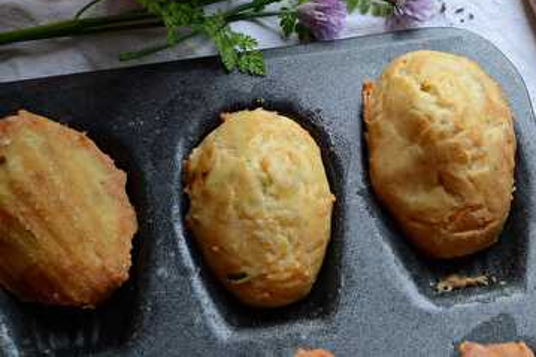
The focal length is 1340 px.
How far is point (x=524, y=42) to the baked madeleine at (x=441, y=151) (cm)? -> 9.0 cm
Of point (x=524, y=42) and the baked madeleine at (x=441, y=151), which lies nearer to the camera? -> The baked madeleine at (x=441, y=151)
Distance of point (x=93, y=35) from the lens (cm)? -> 48.4 cm
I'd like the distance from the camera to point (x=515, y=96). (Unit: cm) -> 48.0 cm
